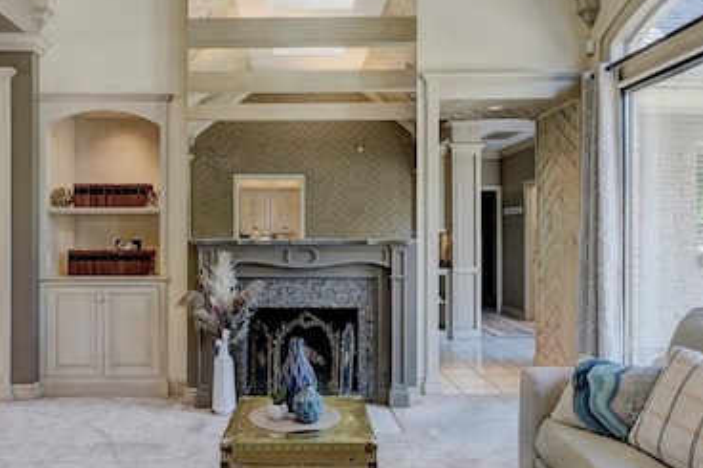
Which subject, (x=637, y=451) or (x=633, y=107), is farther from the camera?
(x=633, y=107)

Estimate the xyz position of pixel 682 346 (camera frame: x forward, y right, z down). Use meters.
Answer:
(2.63, 1.42, 0.49)

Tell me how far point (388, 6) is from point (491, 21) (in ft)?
3.51

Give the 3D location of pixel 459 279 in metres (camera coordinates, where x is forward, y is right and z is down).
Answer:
(7.97, 1.42, 0.62)

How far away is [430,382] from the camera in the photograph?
485cm

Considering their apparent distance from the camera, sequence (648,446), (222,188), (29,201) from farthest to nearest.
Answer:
(222,188)
(29,201)
(648,446)

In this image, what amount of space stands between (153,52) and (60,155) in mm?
1238

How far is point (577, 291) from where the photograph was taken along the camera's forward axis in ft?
16.1

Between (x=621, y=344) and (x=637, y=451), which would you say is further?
(x=621, y=344)

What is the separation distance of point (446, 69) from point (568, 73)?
103cm

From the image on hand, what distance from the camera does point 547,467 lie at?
263 cm

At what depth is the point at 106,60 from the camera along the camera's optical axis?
477 cm

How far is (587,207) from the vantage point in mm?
4778

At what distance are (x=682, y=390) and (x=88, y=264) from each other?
14.1ft

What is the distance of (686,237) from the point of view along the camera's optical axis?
14.0 ft

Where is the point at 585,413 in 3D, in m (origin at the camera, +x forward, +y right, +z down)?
(2.57, 0.99, 0.77)

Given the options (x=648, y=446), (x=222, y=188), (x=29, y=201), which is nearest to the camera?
(x=648, y=446)

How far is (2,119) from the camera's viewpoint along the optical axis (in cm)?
451

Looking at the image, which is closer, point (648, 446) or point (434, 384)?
point (648, 446)

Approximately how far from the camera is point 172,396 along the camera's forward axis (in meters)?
4.69

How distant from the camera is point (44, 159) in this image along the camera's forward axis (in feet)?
15.4

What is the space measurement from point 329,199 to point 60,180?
2.59 metres

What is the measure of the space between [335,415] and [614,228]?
3.13 metres
